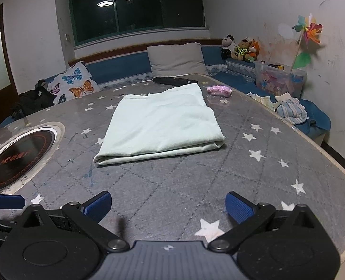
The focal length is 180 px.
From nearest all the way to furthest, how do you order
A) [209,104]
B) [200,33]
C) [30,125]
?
[209,104], [30,125], [200,33]

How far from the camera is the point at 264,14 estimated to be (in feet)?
4.077

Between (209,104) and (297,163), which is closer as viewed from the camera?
(297,163)

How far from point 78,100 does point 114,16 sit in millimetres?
2403

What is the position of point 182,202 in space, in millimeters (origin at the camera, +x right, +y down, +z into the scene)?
(11, 65, 172)

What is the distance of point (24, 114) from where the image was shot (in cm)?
116.1

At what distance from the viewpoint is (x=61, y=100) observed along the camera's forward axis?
138.8cm

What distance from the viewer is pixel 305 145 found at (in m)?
0.230

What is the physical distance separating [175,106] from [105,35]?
265.3cm

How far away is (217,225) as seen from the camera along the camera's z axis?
145 mm

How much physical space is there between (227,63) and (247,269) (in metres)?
2.174

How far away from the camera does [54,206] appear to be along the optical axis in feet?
0.565

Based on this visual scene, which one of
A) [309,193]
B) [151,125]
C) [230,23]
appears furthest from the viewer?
[230,23]

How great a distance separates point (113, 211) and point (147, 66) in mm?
1898

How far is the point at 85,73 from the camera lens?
1.541 metres

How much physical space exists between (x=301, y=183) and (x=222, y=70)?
6.797 feet

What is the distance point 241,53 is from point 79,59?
6.733ft

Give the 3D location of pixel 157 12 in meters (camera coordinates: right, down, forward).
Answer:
(-0.220, -2.011, 2.228)

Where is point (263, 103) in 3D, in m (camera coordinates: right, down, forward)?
(0.621, -0.254, 1.062)

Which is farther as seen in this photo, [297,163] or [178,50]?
[178,50]

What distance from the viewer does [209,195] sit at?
0.177 metres

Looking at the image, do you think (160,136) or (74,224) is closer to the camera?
(74,224)

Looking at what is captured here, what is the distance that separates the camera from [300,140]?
243 millimetres
